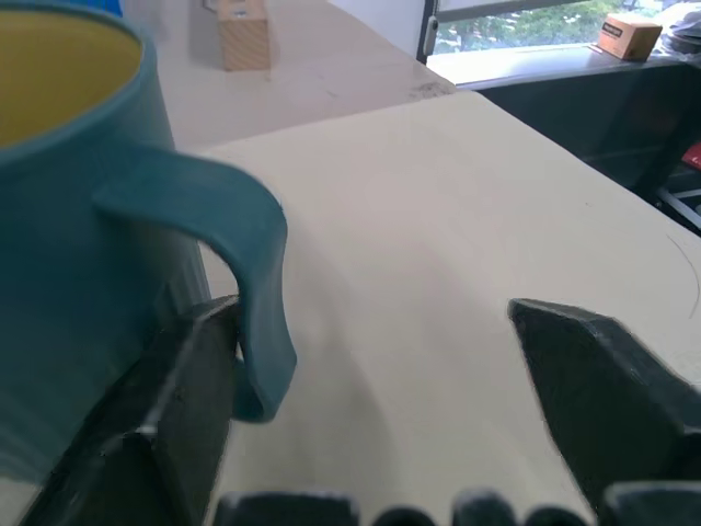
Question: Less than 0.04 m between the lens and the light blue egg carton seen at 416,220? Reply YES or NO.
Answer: I can't spot any light blue egg carton.

